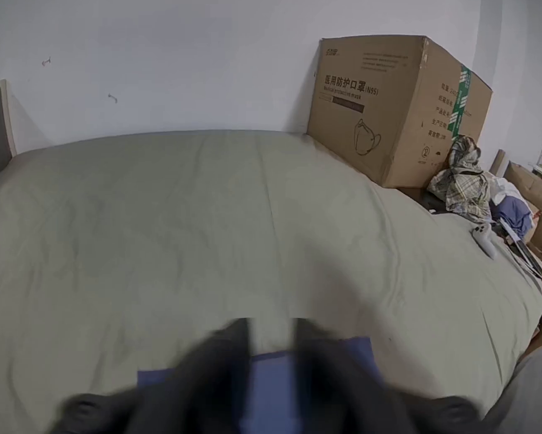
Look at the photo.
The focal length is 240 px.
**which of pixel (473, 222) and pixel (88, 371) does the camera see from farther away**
Pixel (473, 222)

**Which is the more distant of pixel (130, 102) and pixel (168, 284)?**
Pixel (130, 102)

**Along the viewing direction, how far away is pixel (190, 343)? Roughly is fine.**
22 cm

